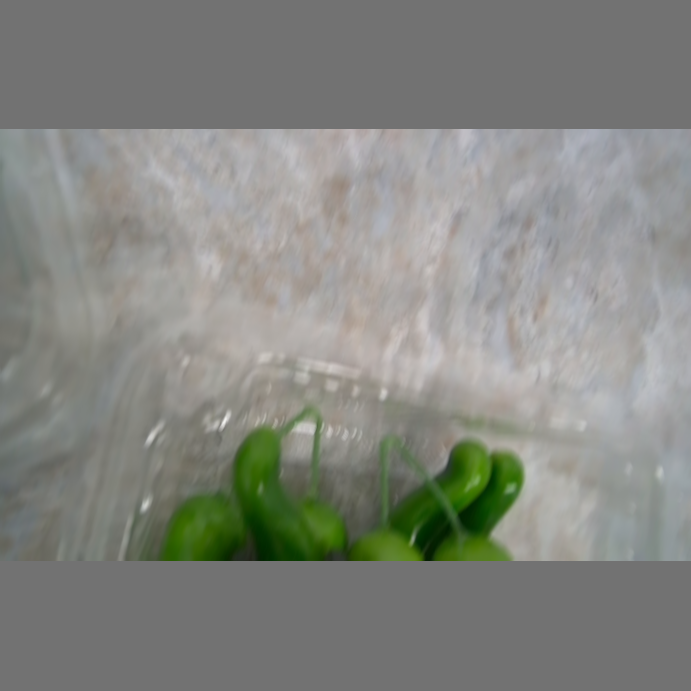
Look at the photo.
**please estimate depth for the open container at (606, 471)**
17.3 centimetres

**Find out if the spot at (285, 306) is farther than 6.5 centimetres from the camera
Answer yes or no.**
yes

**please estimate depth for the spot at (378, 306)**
13.1 centimetres

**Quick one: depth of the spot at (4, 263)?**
8.3 centimetres

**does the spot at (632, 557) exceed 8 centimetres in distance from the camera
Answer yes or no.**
yes

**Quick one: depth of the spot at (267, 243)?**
11.5 centimetres

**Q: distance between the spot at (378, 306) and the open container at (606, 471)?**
12.0 centimetres

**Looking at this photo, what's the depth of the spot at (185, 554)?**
8.4 centimetres

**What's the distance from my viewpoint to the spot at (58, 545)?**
8.7 centimetres

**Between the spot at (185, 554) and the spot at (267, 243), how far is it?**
8.2 centimetres

